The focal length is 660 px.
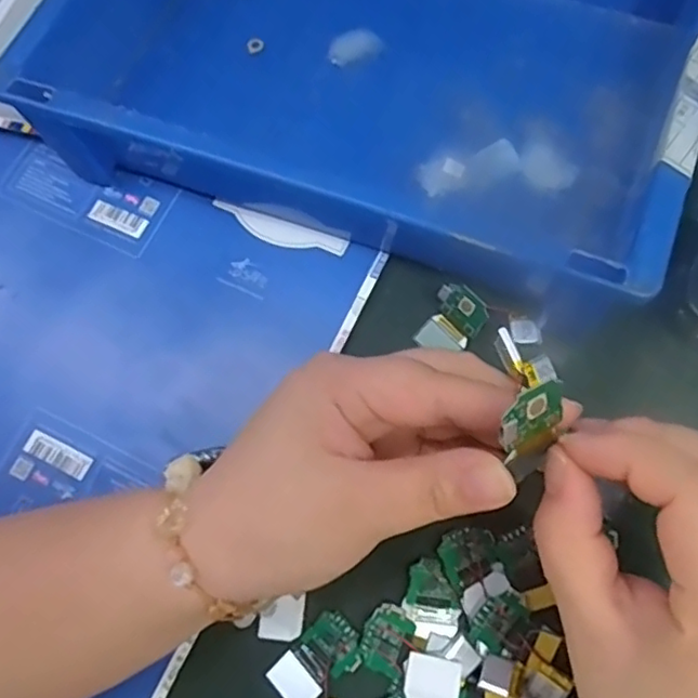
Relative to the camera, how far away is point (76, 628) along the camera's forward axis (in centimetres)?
23.2

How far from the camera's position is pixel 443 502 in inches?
7.99

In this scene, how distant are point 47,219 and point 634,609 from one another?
0.330 m

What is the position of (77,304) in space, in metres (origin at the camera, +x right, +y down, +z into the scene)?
(-0.137, -0.023, 0.345)

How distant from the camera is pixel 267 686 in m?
0.286

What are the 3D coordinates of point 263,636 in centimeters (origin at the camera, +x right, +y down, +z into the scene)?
(-3.6, 12.2, 29.0)

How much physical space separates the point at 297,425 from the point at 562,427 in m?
0.084

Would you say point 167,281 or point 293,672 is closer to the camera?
point 293,672

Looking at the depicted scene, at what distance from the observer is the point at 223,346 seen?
1.064 feet

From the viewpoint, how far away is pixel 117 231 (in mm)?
349

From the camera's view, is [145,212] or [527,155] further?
[145,212]

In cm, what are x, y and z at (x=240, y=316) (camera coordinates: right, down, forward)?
(-5.2, -1.6, 32.7)

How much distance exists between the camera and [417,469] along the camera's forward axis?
0.207 metres

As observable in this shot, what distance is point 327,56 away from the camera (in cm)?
35.4

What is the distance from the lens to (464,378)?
0.696 feet

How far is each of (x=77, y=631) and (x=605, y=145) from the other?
30.7 centimetres

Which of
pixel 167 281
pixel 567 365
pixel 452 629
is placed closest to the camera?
pixel 452 629

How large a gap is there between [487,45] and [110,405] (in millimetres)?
269

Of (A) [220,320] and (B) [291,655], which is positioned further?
(A) [220,320]

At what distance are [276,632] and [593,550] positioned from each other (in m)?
0.155

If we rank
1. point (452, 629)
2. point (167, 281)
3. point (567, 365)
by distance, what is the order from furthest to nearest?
point (167, 281), point (567, 365), point (452, 629)

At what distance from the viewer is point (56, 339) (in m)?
0.340

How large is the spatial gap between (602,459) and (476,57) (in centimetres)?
24.5
